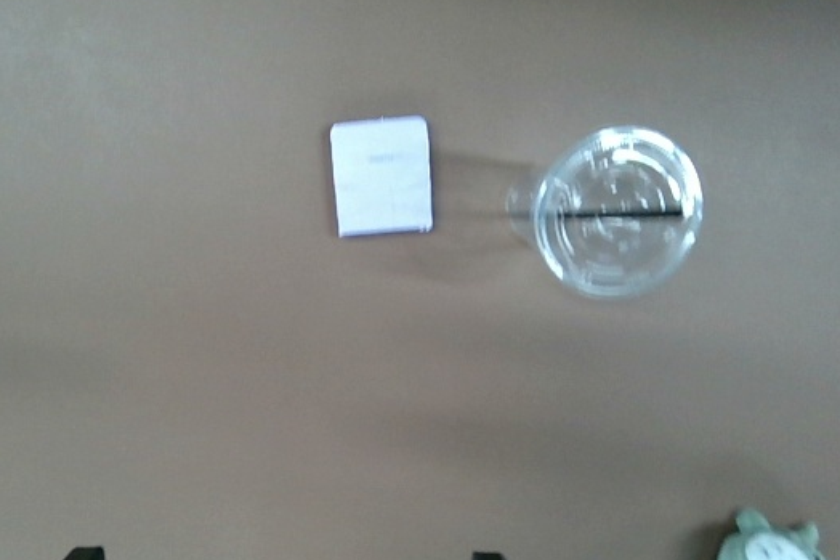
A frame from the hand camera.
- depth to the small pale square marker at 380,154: 47.7 centimeters
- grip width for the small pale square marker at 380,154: 7.3 centimeters
